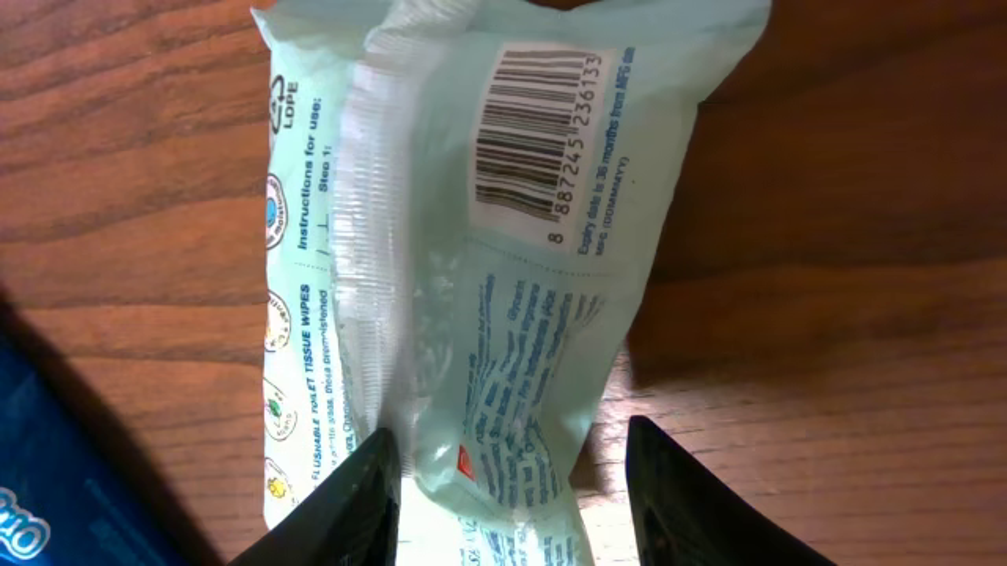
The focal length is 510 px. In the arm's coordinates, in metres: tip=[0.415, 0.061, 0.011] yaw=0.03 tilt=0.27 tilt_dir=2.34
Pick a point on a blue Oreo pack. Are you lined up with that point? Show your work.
Blue Oreo pack: at (74, 524)
Going straight down, the gripper lands at: (497, 468)
Gap right in the picture ≈ -0.109 m
Gap up in the picture ≈ -0.034 m
Picture right, in the arm's axes = (cos(yaw), sin(yaw)) = (cos(0.03), sin(0.03)) = (1.000, 0.030)
Picture up, in the arm's axes = (-sin(yaw), cos(yaw)) = (-0.030, 1.000)
Move = gap right × picture right + gap up × picture up = -0.109 × (1.000, 0.030) + (-0.034) × (-0.030, 1.000) = (-0.108, -0.037) m
Target = tip + move = (0.415, 0.061) + (-0.108, -0.037) = (0.307, 0.024) m
Distance to move = √((-0.108)² + (-0.037)²) = 0.114 m
Lined up (within 0.02 m)? 0.114 ≥ 0.02, so no
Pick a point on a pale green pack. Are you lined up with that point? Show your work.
Pale green pack: at (483, 118)
Going straight down, the gripper lands at: (497, 468)
Gap right in the picture ≈ -0.002 m
Gap up in the picture ≈ 0.062 m
Picture right, in the arm's axes = (cos(yaw), sin(yaw)) = (cos(0.03), sin(0.03)) = (1.000, 0.030)
Picture up, in the arm's axes = (-sin(yaw), cos(yaw)) = (-0.030, 1.000)
Move = gap right × picture right + gap up × picture up = -0.002 × (1.000, 0.030) + 0.062 × (-0.030, 1.000) = (-0.004, 0.062) m
Target = tip + move = (0.415, 0.061) + (-0.004, 0.062) = (0.411, 0.123) m
Distance to move = √((-0.004)² + 0.062²) = 0.062 m
Lined up (within 0.02 m)? 0.062 ≥ 0.02, so no
